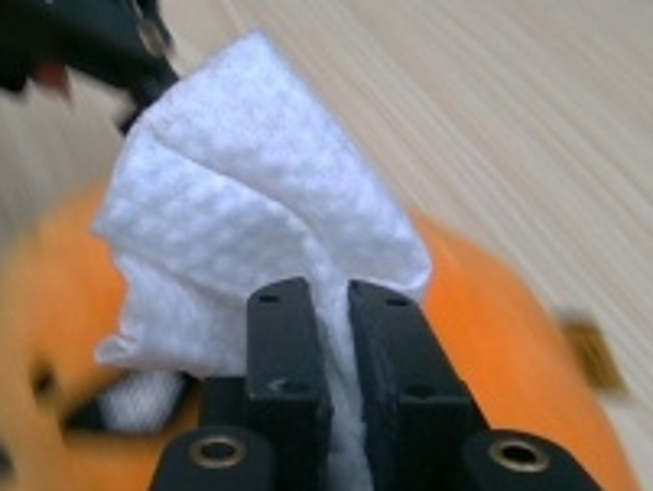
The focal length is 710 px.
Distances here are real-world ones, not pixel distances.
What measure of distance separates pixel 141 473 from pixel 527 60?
30.9 cm

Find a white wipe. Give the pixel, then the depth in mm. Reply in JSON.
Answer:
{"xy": [258, 203], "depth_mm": 114}

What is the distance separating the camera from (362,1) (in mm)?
359

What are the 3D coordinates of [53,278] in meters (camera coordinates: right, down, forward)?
(-0.048, 0.006, 0.121)

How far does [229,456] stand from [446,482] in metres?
0.023

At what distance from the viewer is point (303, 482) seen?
7.5 cm

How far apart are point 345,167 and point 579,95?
0.256 m

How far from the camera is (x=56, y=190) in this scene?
243 millimetres

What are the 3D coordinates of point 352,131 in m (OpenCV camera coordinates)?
(0.010, -0.046, 0.296)

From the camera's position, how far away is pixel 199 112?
4.83 inches

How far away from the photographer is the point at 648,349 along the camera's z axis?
25.5cm

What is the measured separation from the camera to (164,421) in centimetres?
10.5

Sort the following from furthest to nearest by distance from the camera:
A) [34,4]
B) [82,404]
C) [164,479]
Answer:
1. [34,4]
2. [82,404]
3. [164,479]

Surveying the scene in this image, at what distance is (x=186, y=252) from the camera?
0.371 ft

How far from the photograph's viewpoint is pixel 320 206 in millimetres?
114

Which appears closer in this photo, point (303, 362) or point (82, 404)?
point (303, 362)

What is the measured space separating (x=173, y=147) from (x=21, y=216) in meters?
0.137

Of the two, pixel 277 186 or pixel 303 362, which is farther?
pixel 277 186
